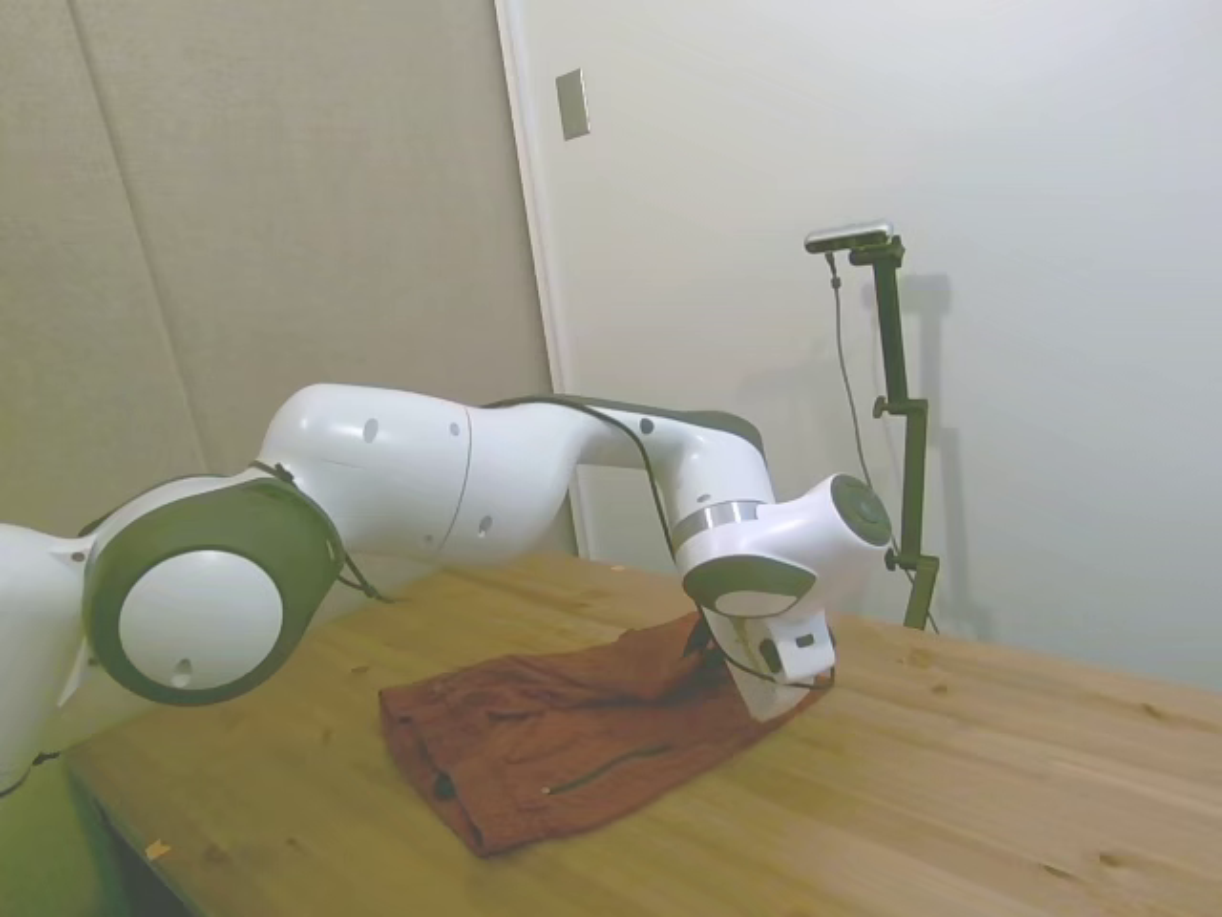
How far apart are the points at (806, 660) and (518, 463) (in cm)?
36.8
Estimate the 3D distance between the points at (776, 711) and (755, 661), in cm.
5.0
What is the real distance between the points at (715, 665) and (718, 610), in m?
0.222
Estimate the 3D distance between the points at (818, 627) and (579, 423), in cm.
32.2
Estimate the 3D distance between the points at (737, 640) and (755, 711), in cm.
6.9
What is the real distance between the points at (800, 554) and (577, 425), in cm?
20.7
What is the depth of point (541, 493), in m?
0.475
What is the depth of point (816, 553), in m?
0.593
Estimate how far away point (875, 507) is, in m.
0.611
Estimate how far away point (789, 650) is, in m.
0.680
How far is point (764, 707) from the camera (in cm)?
71.9
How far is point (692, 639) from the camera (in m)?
0.841
